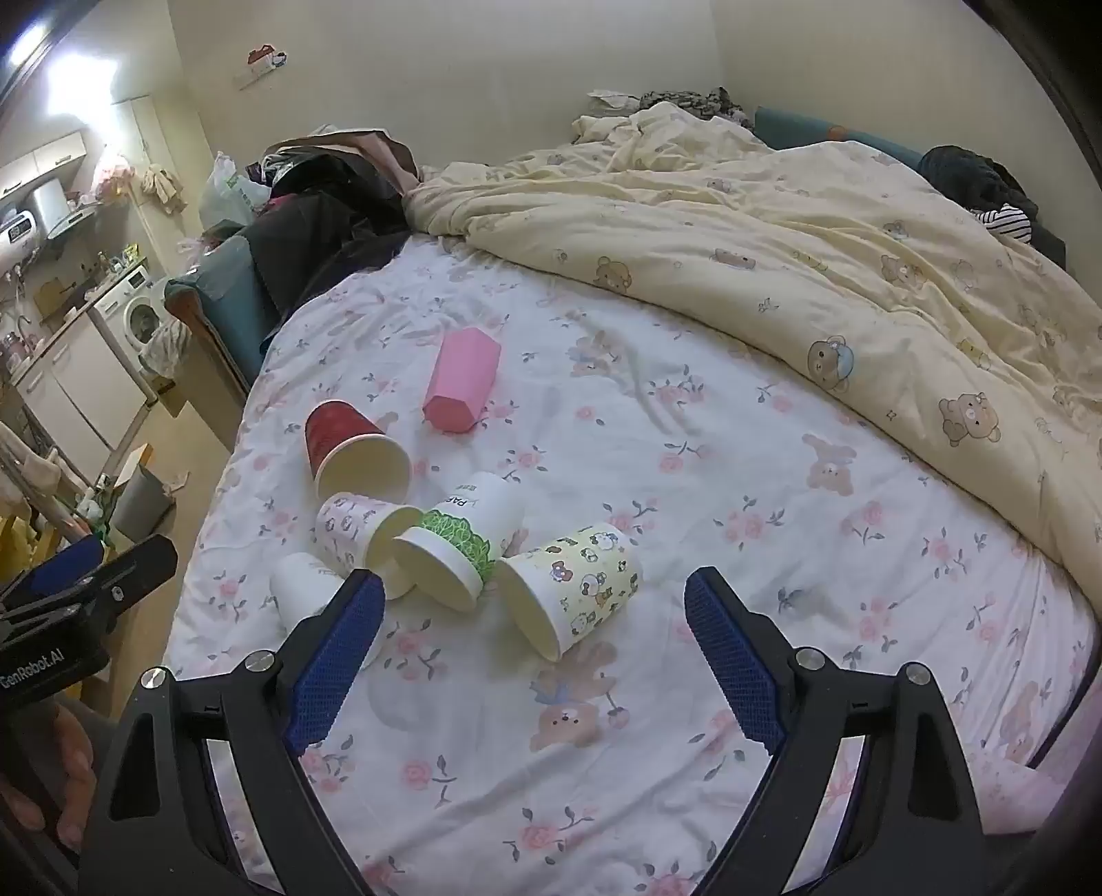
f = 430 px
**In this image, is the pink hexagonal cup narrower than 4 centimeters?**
No

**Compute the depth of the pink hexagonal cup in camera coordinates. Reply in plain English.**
Estimated at 39.5 centimeters.

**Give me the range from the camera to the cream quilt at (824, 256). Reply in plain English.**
41.1 centimeters.

